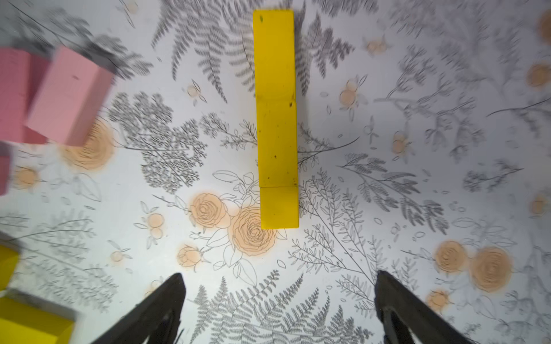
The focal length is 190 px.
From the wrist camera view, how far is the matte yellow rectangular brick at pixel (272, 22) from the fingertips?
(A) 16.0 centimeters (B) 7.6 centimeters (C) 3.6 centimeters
A
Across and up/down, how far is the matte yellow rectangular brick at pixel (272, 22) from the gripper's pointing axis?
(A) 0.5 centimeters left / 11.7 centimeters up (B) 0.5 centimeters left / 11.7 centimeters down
A
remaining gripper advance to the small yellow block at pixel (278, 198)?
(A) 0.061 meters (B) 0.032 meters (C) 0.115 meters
A
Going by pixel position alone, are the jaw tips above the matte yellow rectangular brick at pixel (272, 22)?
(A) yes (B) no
B
